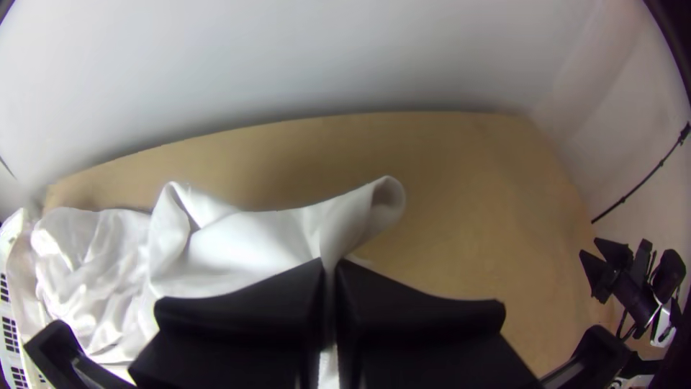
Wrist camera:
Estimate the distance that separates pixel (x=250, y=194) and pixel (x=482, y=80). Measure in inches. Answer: 25.4 inches
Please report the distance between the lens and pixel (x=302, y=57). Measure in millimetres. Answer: 385 millimetres
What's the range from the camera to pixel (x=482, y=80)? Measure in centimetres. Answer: 52.2 centimetres
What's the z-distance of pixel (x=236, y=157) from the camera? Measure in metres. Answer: 0.332 metres
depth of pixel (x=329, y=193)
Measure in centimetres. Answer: 32.2 centimetres
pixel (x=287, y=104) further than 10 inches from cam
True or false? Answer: True
